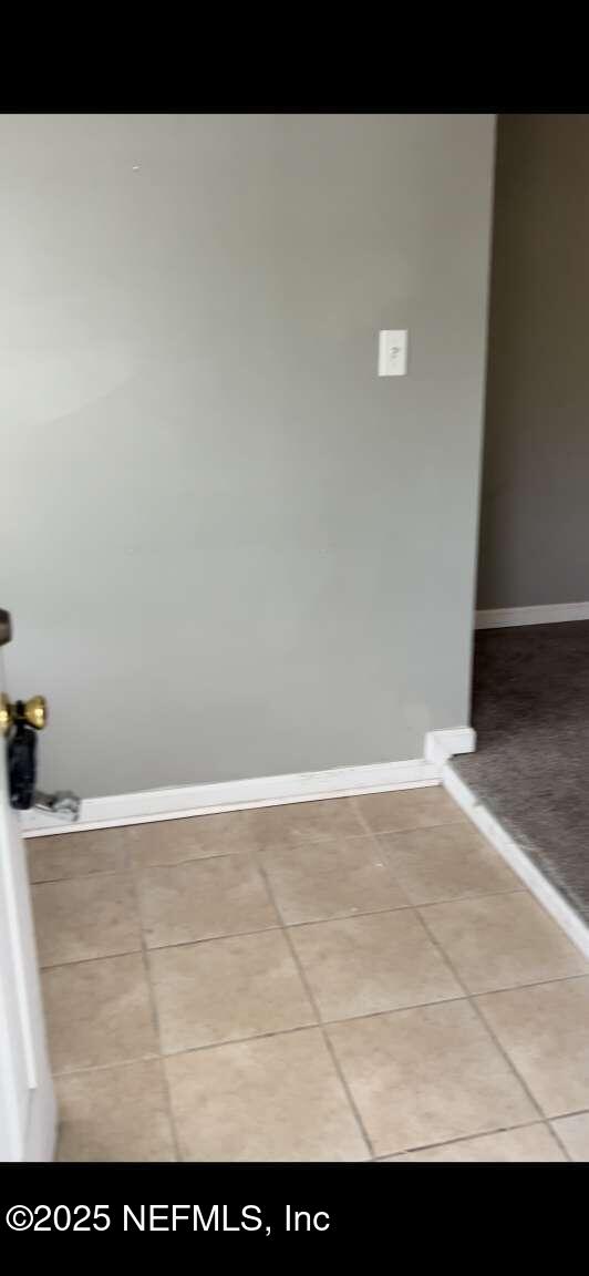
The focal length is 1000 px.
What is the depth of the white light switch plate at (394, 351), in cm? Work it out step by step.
Opposite edges: (393, 330), (392, 378)
True size ≈ 11.6 cm
Apparent size = √((393 − 392)² + (378 − 330)²) = 48 px
Distance from the camera = focal length × true size ÷ apparent size = 1000 × 11.6 ÷ 48 = 241.7 cm
